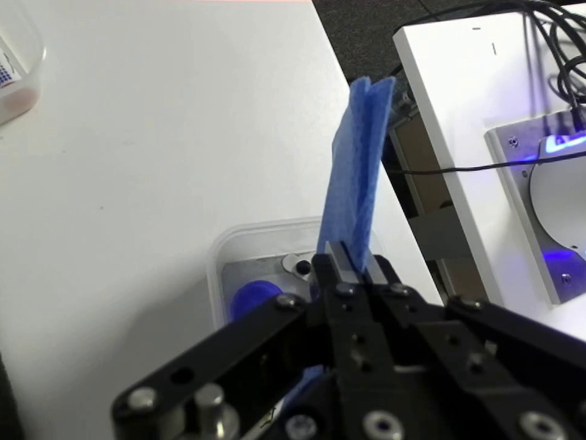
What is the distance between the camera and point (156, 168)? About 30.6 centimetres
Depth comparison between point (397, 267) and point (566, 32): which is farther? Point (566, 32)
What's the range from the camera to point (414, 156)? About 88.5 centimetres
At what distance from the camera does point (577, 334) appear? About 60.8 centimetres
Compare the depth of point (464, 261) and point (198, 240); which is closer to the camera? Point (198, 240)
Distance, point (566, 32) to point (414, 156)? About 30.7 centimetres
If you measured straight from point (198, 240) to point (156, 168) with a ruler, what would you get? About 5.8 centimetres
